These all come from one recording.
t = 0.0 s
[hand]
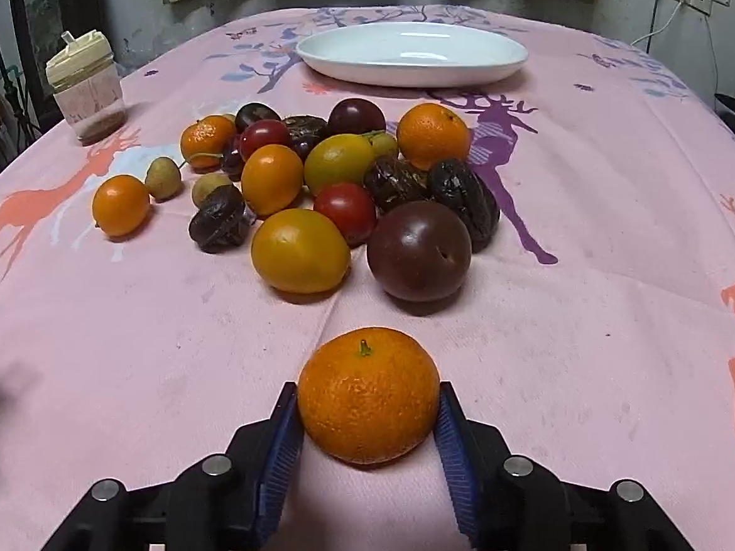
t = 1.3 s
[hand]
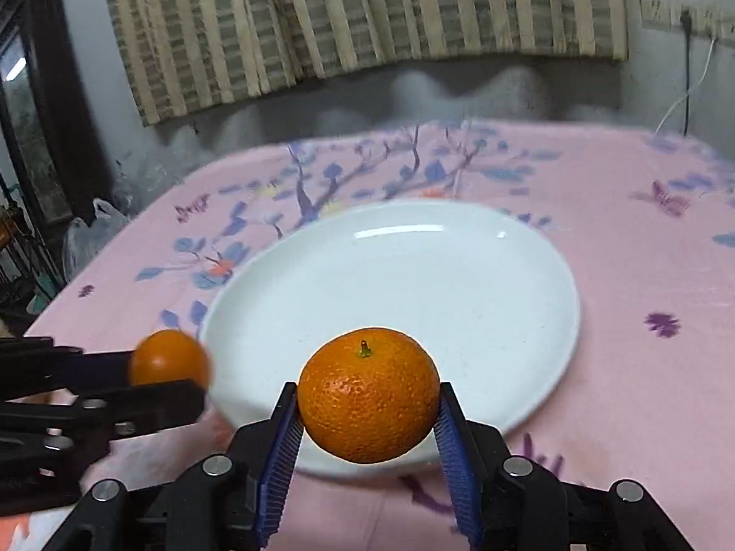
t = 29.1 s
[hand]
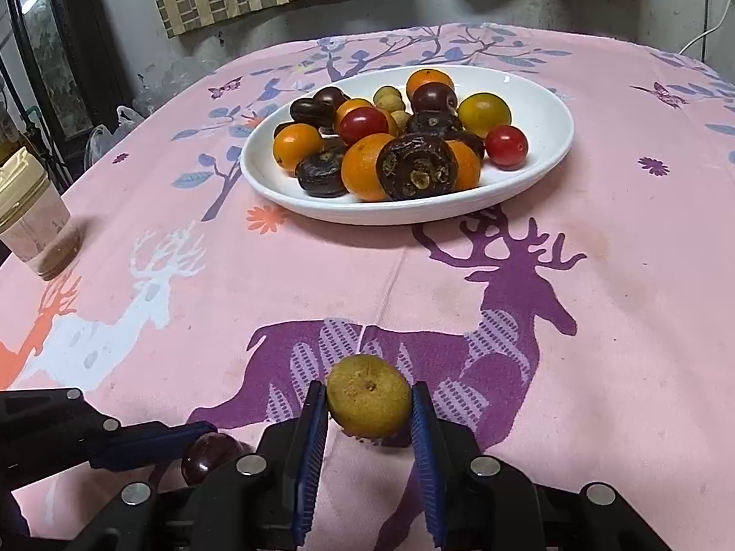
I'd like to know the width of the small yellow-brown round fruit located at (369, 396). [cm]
2.5 centimeters

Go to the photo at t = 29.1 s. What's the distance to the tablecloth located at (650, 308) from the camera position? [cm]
15.7 centimeters

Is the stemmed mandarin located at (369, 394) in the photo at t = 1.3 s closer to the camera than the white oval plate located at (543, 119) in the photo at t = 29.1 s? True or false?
true

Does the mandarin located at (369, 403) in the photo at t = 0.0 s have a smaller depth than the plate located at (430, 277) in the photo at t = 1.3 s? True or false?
true

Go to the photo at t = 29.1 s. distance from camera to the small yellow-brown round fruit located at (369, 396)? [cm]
11.0 centimeters

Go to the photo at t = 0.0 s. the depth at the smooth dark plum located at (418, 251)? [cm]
14.0 centimeters

